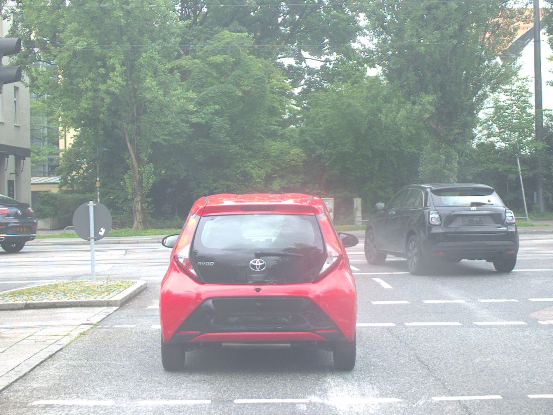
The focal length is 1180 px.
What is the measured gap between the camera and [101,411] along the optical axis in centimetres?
819

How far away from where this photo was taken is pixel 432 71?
49.7 m

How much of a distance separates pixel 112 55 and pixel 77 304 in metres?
29.3

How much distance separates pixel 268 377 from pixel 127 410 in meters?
1.68

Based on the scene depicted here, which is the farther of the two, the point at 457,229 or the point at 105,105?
the point at 105,105

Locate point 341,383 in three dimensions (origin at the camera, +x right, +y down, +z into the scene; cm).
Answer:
(50, 136, 922)

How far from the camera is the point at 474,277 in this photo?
19.3 meters

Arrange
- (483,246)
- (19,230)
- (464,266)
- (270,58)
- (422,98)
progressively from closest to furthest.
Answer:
(483,246)
(464,266)
(19,230)
(422,98)
(270,58)

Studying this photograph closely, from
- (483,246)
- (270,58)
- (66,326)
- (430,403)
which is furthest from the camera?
(270,58)

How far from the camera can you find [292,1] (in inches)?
2274

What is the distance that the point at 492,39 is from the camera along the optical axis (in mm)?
42827

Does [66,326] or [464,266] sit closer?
[66,326]

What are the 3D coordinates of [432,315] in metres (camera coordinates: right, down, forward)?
(1.89, 1.30, 14.28)

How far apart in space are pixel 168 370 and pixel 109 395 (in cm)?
73

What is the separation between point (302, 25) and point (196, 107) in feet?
74.2

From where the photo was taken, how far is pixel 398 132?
48406mm

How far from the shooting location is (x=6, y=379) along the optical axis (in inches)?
369

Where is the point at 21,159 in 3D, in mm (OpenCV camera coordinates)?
(-14514, -2708, 67751)

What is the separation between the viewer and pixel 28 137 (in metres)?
69.0

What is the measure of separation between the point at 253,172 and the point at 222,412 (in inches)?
1634

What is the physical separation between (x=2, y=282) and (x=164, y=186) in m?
32.1

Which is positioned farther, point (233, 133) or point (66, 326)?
point (233, 133)

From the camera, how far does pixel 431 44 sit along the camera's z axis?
40.9m
